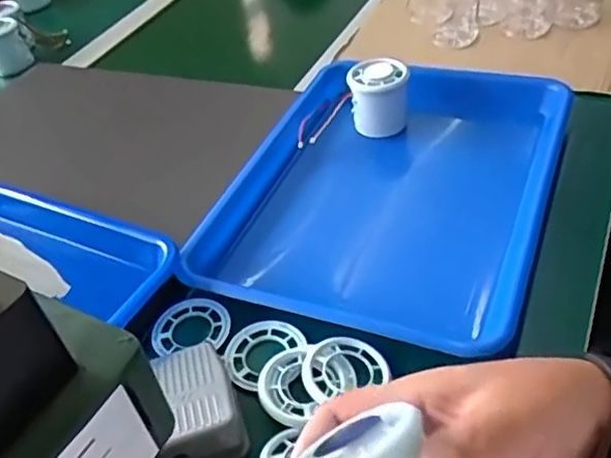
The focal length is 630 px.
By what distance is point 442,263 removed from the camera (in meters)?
0.640

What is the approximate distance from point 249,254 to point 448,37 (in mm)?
371

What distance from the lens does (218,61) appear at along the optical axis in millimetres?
2184

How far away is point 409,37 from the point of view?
823 mm

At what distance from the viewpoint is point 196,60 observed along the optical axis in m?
2.155

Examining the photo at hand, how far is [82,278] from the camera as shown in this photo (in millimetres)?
503

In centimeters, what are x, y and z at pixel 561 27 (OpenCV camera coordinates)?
(29.5, -23.2, 72.6)

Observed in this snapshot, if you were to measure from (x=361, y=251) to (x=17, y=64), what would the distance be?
0.538 meters

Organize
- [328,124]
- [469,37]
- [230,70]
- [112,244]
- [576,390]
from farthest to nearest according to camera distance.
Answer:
[230,70], [469,37], [328,124], [112,244], [576,390]

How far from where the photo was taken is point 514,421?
0.241m

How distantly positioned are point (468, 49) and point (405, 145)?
0.195 meters

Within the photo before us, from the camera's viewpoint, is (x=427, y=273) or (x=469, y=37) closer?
(x=427, y=273)

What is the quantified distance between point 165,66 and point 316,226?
5.498 feet

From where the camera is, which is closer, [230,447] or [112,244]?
[230,447]

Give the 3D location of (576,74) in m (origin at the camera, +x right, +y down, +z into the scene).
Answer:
(0.307, -0.176, 0.716)

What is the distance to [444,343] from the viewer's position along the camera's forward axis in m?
0.392

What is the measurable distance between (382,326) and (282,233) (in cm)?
21.7

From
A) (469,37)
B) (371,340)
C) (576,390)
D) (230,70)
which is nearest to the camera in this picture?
(576,390)

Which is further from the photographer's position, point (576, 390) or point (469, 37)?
point (469, 37)

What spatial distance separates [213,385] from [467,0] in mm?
558

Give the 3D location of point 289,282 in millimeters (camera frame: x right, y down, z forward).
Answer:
(-15, 51, 604)

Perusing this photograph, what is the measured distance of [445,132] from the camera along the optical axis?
2.080ft

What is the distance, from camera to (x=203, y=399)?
1.246 ft
